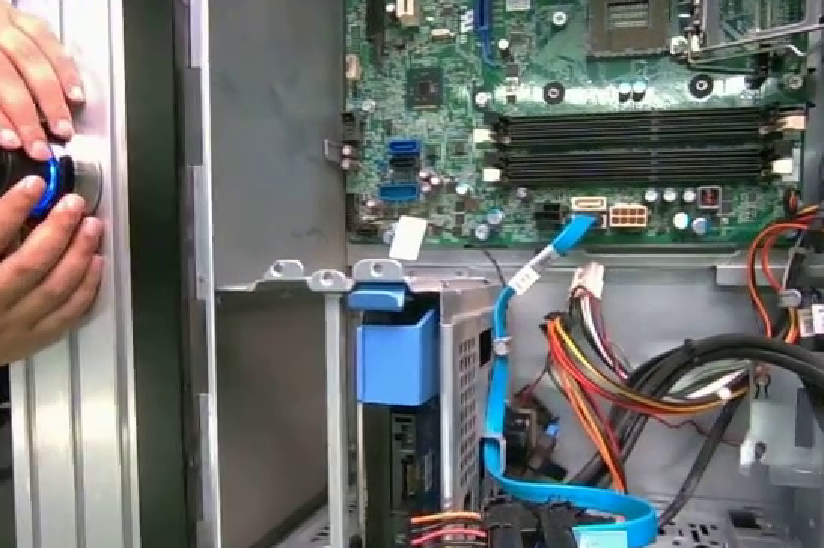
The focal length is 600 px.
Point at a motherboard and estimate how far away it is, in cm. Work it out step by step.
Pixel: (540, 79)
Edge pixels: (347, 92), (806, 92)
Size in pixels = 806 - 347 = 459 px
Physical size ≈ 24.8 cm
Distance = focal length × physical size / size in pixels = 600 × 24.8 / 459 = 32.4 cm
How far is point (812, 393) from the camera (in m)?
0.228
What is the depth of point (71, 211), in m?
0.386
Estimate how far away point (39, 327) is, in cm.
40.0
